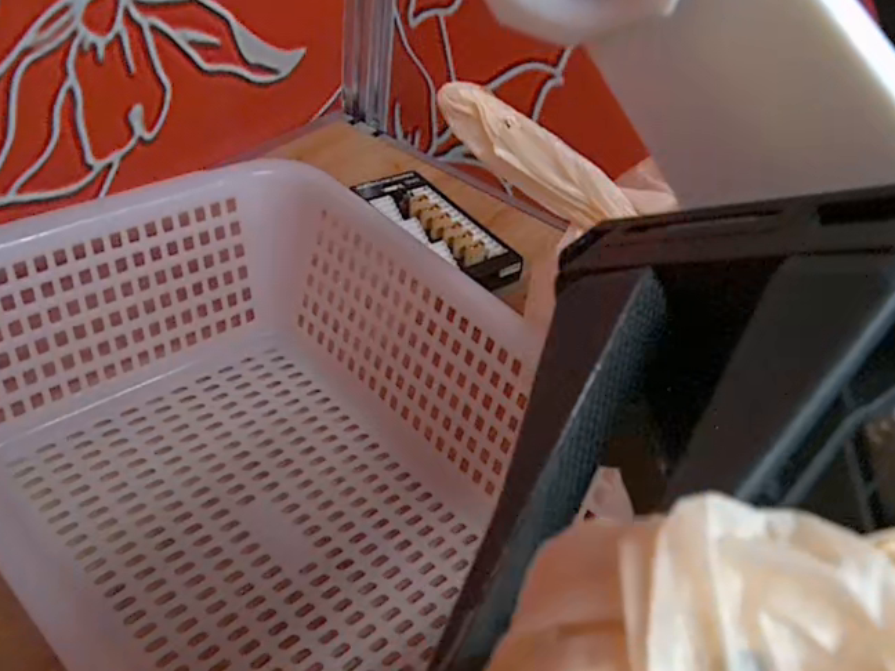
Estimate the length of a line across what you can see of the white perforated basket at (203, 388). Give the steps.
Real size ≈ 26.9 cm
Edge pixels: (0, 569), (453, 267)
Apparent size = √((453 − 0)² + (569 − 267)²) = 544 px
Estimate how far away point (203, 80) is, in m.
0.762
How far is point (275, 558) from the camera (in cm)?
48.5
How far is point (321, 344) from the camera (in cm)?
59.4
